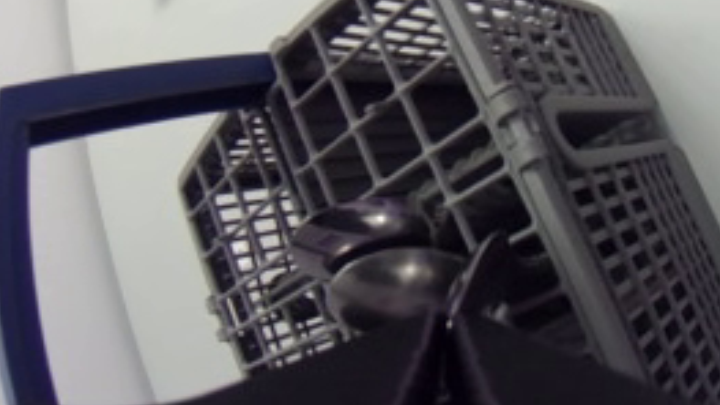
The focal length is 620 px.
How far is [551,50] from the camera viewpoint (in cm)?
17.5

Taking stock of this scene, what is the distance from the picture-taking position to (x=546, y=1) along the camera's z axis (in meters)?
0.190

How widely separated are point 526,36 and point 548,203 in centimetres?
6.2

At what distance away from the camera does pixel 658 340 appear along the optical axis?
14.0 cm

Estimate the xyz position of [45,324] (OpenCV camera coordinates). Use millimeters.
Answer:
(-332, 130, 584)

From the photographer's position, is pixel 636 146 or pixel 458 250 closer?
pixel 458 250

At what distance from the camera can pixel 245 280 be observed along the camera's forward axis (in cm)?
21.7

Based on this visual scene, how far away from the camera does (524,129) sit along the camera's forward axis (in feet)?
0.426

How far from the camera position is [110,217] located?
0.624 meters

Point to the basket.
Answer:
[548,127]

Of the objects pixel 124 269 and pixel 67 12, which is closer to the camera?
pixel 124 269

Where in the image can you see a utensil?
(373, 258)

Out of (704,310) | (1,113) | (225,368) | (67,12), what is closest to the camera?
(1,113)

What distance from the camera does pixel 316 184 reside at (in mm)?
182

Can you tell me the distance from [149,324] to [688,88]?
0.532m

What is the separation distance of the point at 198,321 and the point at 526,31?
1.351 ft

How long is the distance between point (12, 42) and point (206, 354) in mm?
459

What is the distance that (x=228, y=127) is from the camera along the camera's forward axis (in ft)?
0.693

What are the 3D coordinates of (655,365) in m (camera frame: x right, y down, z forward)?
(0.069, 0.040, 0.133)
